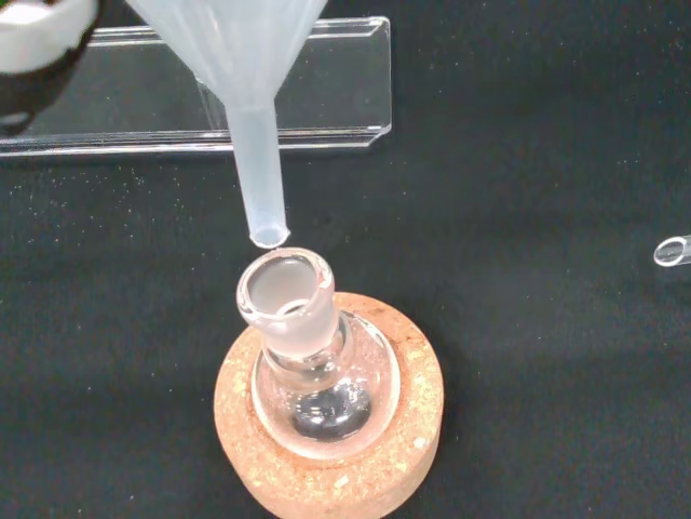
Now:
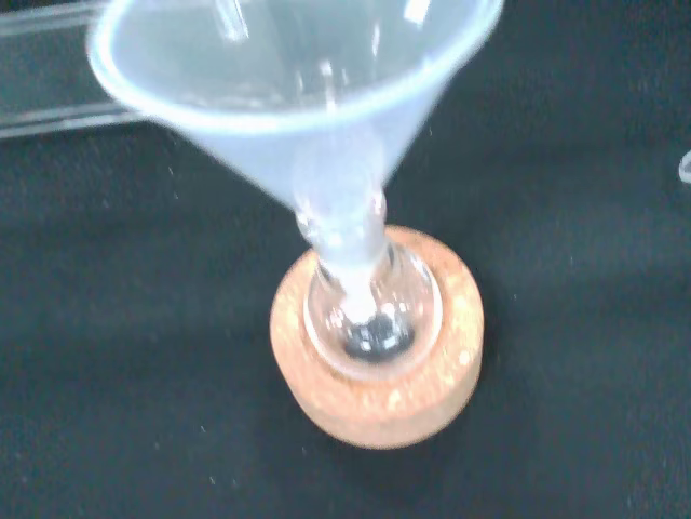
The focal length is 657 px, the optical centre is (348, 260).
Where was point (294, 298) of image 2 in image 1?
[243, 363]
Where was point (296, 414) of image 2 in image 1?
[235, 488]
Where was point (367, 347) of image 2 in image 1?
[316, 424]
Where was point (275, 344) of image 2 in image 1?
[218, 412]
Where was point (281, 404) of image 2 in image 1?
[220, 476]
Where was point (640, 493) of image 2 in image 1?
out of view
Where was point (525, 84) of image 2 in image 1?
[502, 151]
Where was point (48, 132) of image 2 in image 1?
[5, 159]
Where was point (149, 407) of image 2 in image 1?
[76, 468]
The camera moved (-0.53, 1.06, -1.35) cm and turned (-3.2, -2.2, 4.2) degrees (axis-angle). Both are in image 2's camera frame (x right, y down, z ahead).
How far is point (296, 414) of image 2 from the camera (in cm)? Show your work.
Same point in image 1: (235, 488)
Lens distortion: small
Without the rotation = (235, 488) rotated by (3.2, 2.2, -4.2) degrees = (278, 453)
Parallax in y = 453 − 414 = 39 px
Pixels from centre = 453 − 260 = 193 px
Depth = (focal length × move down − pixels from centre × move ahead) / parallax = (657 × 1.06 − 193 × (-1.35)) / 39 = (696.42 − (-260.55)) / 39 = 956.97 / 39 = 24.5 cm
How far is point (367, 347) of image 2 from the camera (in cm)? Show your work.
Same point in image 1: (316, 424)
Lens distortion: small
Without the rotation = (316, 424) rotated by (3.2, 2.2, -4.2) degrees = (352, 386)
Parallax in y = 386 − 347 = 39 px
Pixels from centre = 386 − 260 = 126 px
Depth = (focal length × move down − pixels from centre × move ahead) / parallax = (657 × 1.06 − 126 × (-1.35)) / 39 = (696.42 − (-170.1)) / 39 = 866.52 / 39 = 22.2 cm
